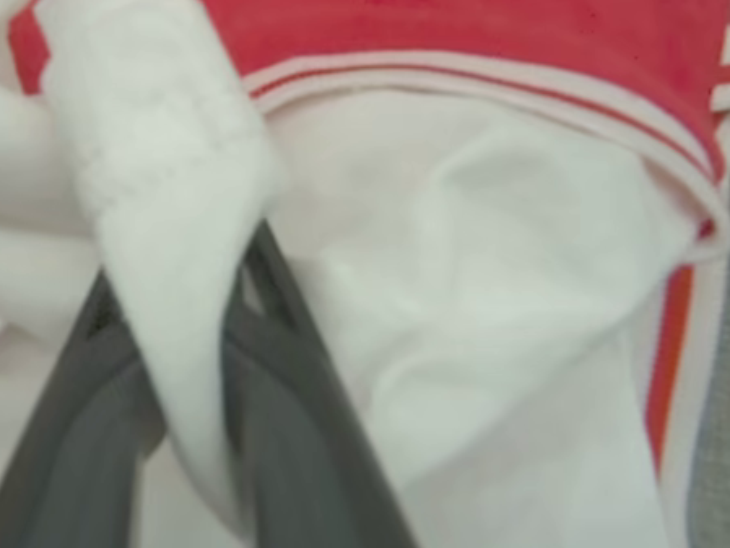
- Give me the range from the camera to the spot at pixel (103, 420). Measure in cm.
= 7.0
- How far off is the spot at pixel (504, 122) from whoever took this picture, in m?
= 0.125
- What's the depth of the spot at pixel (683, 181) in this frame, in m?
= 0.133
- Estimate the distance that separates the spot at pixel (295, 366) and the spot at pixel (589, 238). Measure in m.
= 0.062
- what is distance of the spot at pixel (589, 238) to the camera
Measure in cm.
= 12.4
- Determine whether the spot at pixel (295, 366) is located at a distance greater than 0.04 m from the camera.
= Yes
